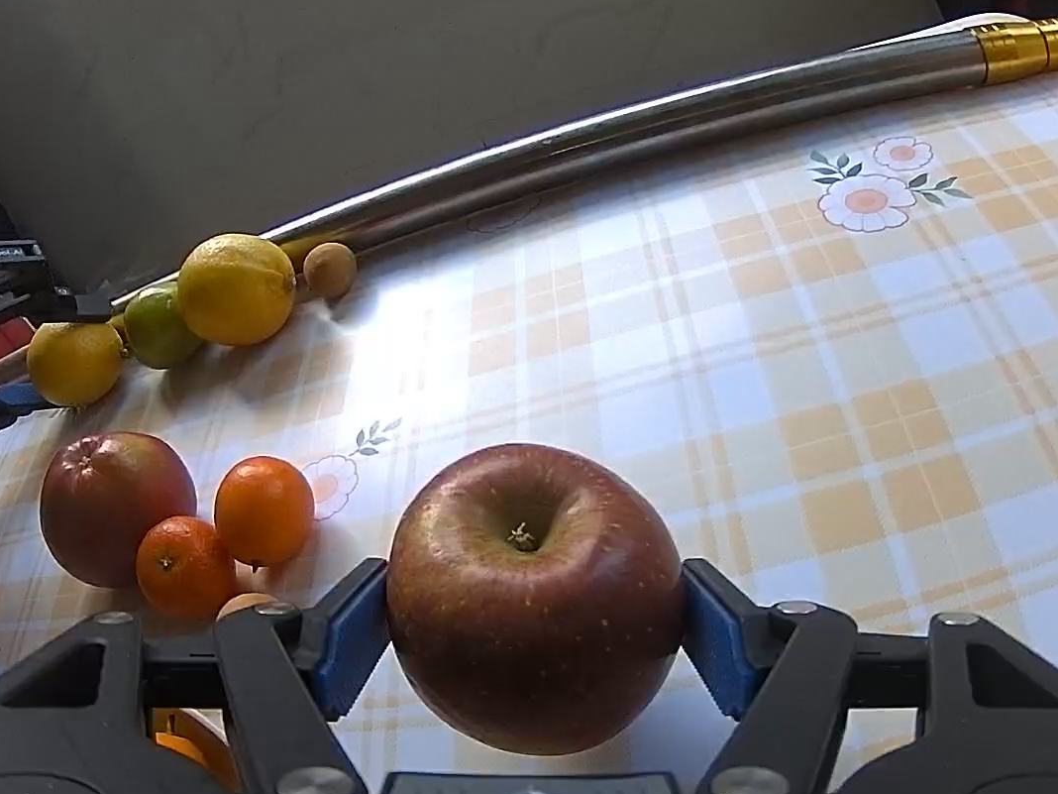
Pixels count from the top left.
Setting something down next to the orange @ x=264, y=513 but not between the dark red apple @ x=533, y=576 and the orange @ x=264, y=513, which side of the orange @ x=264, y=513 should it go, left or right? left
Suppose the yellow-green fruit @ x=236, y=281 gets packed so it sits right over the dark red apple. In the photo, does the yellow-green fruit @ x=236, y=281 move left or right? right
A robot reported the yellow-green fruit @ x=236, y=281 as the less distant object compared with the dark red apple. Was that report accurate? no
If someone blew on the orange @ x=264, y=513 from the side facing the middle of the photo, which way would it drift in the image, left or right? left
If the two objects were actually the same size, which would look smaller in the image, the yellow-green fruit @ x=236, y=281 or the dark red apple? the yellow-green fruit
